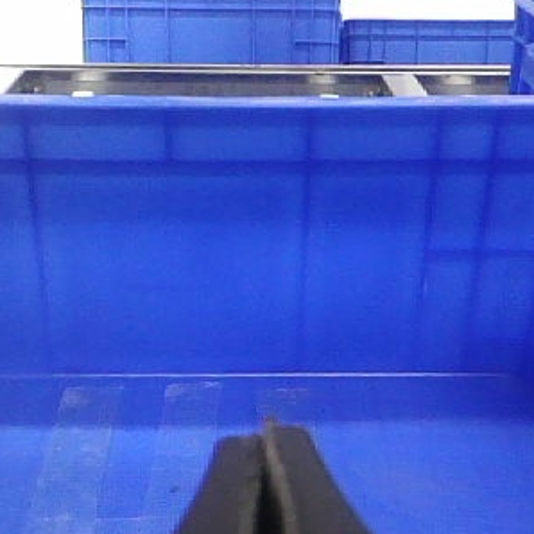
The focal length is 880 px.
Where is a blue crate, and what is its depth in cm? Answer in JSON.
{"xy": [135, 25], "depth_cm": 125.4}
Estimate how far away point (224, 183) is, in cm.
43.1
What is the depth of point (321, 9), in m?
1.261
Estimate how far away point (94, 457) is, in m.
0.422
